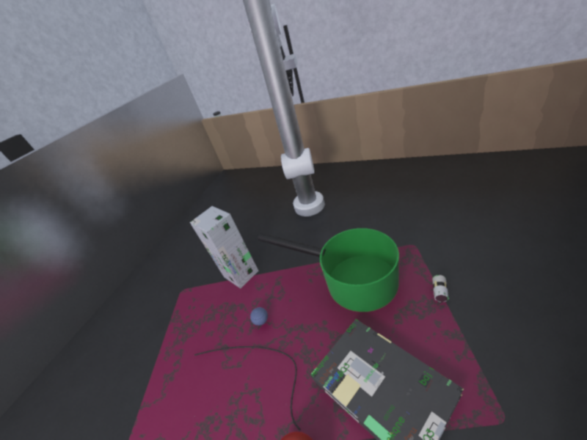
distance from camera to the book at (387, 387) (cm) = 48
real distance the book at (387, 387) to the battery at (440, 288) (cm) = 23
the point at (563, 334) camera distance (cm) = 50
